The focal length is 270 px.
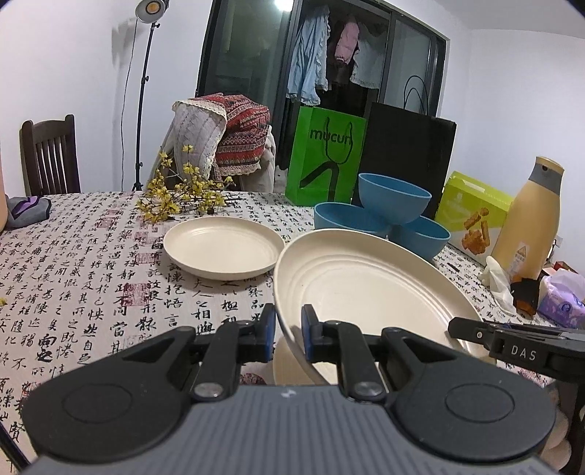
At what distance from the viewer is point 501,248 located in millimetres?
512

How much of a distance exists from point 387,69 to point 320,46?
0.745 meters

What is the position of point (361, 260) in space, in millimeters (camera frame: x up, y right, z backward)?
(-16, 66, -248)

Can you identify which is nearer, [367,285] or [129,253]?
[367,285]

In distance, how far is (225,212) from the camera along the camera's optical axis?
63.8 cm

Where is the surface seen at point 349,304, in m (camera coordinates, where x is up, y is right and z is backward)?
(-0.048, 0.046, -0.206)

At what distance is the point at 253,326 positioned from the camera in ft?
0.337

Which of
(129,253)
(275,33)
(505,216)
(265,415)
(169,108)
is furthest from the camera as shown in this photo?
(275,33)

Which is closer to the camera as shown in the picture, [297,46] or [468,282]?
[468,282]

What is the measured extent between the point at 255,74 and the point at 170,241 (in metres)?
2.023

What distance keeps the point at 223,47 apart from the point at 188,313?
85.61 inches

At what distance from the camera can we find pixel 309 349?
0.101 m

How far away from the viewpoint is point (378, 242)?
25.3 cm

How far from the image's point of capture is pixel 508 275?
46.7 cm

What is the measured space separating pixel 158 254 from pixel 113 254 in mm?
83

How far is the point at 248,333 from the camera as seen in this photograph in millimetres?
98

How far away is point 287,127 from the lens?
8.718ft

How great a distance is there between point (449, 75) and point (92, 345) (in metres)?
3.482

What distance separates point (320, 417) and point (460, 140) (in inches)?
132.51

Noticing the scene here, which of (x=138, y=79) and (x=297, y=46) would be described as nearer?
(x=138, y=79)

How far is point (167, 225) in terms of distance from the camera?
20.64 inches

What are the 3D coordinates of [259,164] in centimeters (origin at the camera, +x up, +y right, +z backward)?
(38.1, -15.1, -129.2)

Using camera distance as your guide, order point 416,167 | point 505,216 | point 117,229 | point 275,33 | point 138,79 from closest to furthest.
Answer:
1. point 117,229
2. point 505,216
3. point 416,167
4. point 138,79
5. point 275,33
